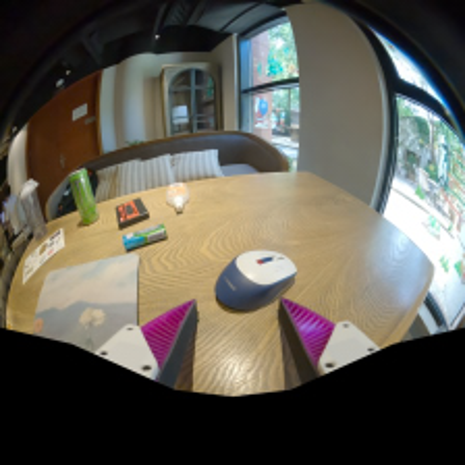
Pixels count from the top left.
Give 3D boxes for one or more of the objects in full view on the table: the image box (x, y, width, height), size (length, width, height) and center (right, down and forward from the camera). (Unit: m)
- white and blue computer mouse: [216, 251, 81, 58]; [0.098, 0.060, 0.039]; [0.029, 0.059, 0.214] m

